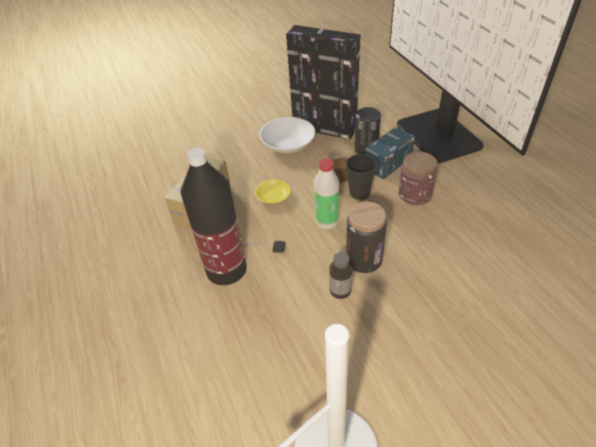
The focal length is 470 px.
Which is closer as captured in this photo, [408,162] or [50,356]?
[50,356]

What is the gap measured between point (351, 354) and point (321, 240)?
28.9cm

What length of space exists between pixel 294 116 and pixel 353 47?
0.285m

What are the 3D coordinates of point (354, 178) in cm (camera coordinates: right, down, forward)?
(13.2, -10.6, 109.4)

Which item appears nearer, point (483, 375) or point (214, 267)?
point (483, 375)

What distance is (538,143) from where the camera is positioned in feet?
4.162

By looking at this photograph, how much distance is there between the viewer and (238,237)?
937 millimetres

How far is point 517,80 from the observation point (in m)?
0.968

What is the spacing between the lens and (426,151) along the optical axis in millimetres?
1254

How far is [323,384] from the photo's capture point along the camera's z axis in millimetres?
826

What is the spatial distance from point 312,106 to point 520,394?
0.870m

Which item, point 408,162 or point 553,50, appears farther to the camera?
point 408,162

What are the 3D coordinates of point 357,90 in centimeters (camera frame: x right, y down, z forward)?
(15.9, -35.8, 125.6)

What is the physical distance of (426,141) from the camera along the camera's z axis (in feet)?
4.220

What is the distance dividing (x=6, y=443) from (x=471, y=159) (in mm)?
1167

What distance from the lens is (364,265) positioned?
0.966m

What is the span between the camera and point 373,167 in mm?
1116

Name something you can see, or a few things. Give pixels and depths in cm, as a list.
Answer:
- jar (417,178): 106.1 cm
- bottle (341,276): 89.7 cm
- monitor (480,66): 106.0 cm
